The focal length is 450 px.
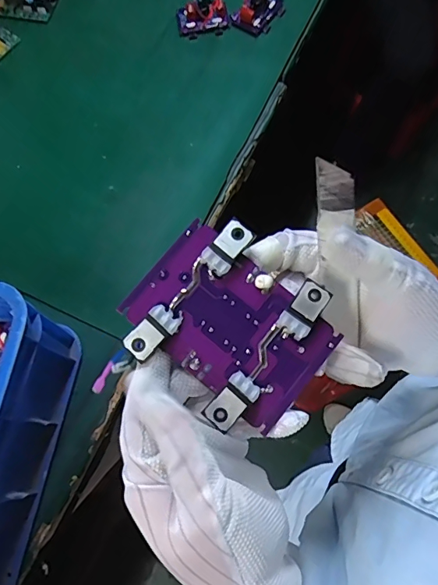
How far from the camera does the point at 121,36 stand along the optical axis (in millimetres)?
889

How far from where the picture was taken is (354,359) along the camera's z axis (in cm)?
23.6

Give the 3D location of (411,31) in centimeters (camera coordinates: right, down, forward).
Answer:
(49.7, -67.2, 114.8)

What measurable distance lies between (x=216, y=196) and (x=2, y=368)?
17.07 inches

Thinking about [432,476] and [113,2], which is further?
[113,2]

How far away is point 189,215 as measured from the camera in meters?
0.749

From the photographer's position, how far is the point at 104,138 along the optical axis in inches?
32.01

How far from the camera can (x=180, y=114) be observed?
32.05 inches

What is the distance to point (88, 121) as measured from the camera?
0.839m

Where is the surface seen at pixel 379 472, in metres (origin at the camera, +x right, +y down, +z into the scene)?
(0.106, 0.119, 0.295)

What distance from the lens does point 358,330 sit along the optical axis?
252 millimetres

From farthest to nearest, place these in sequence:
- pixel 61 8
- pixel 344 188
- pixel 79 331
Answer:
1. pixel 61 8
2. pixel 79 331
3. pixel 344 188

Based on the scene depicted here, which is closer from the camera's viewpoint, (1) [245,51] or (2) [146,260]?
(2) [146,260]

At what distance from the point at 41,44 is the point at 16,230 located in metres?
0.413

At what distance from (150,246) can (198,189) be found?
0.129 metres

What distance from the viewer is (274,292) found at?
230mm

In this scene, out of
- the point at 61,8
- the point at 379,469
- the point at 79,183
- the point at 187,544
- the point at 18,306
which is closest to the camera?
the point at 187,544

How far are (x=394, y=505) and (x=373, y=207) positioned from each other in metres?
0.848

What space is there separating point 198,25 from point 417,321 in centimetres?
83.6

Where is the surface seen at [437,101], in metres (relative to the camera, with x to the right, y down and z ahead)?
(0.658, -0.576, 1.341)

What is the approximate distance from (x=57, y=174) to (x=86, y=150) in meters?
0.070

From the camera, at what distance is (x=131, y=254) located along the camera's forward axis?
732mm

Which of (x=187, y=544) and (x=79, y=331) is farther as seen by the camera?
(x=79, y=331)
